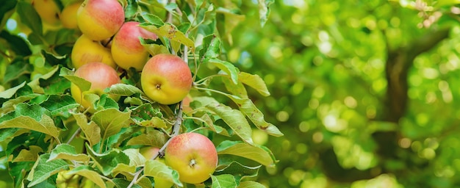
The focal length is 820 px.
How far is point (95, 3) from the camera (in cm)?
119.9
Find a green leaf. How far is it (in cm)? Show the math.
Location: (247, 152)
Edge pixels: (217, 145), (274, 158)
Size in pixels = √((274 − 217)² + (158 − 145)²) = 58 px
Physical size ≈ 8.0 cm
Distance from the camera = focal length × physical size ÷ size in pixels = 820 × 8.0 ÷ 58 = 113.1 cm
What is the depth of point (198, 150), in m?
1.044
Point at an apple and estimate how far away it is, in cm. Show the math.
Location: (192, 157)
Edge pixels: (170, 139), (211, 173)
Size in pixels = √((211 − 170)² + (173 − 139)²) = 53 px
Physical size ≈ 6.8 cm
Distance from the camera = focal length × physical size ÷ size in pixels = 820 × 6.8 ÷ 53 = 105.2 cm
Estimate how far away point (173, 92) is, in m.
1.112
